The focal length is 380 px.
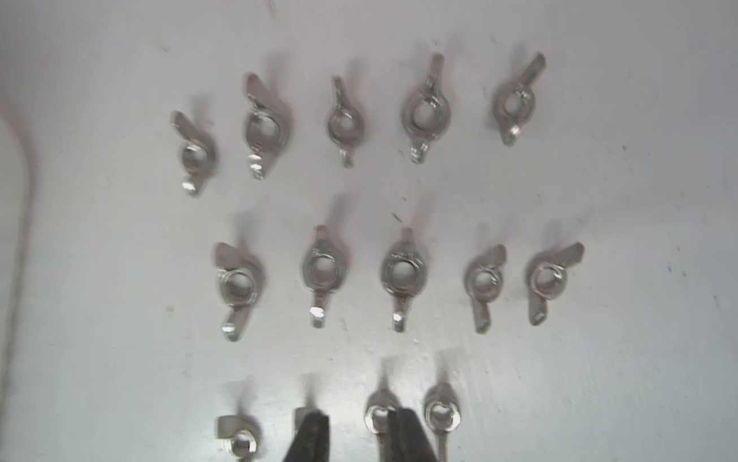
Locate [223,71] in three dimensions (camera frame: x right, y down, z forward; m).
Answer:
(-0.067, -0.068, 0.162)

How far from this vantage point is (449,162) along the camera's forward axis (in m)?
0.172

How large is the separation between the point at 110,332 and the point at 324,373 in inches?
4.09

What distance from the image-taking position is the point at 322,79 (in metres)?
0.165

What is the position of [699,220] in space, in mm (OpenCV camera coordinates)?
(136, -6, 180)

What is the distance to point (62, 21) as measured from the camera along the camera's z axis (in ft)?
0.506

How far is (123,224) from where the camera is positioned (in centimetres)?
16.7

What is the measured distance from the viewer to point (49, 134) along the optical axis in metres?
0.160

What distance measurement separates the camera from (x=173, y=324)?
0.173 meters

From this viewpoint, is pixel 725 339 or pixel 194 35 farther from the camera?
pixel 725 339

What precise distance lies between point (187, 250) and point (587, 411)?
0.191 m

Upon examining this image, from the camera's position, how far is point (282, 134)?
0.166m

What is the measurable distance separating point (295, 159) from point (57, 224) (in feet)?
0.387

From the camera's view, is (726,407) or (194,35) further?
(726,407)

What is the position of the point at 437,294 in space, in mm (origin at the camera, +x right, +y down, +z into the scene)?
(29, 25, 178)

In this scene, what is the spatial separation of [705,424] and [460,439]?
0.103 meters

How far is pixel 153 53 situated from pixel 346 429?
0.184 m

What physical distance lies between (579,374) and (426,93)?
0.132 meters

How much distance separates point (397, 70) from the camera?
16.6cm

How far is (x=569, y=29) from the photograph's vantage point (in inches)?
6.63
